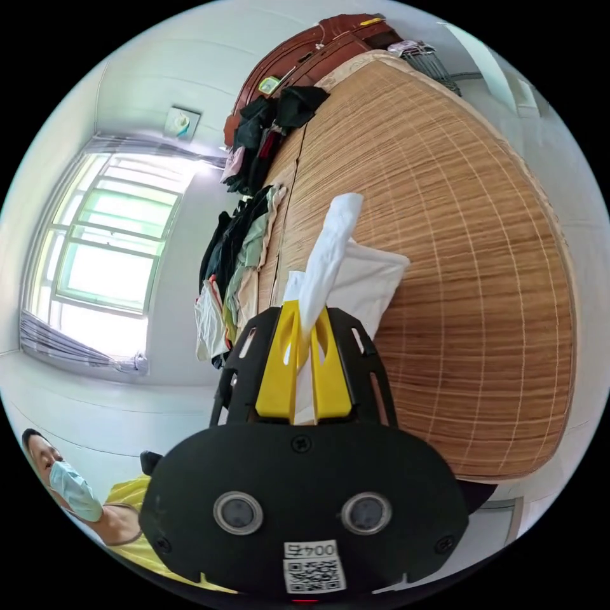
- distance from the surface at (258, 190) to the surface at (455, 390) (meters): 1.7
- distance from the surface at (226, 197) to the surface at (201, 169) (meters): 0.7
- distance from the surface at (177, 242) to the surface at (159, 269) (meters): 0.4
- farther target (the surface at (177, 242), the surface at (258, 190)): surface at (177, 242)
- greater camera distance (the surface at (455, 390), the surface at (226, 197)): surface at (226, 197)
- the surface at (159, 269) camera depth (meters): 1.8
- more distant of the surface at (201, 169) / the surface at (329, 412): surface at (201, 169)
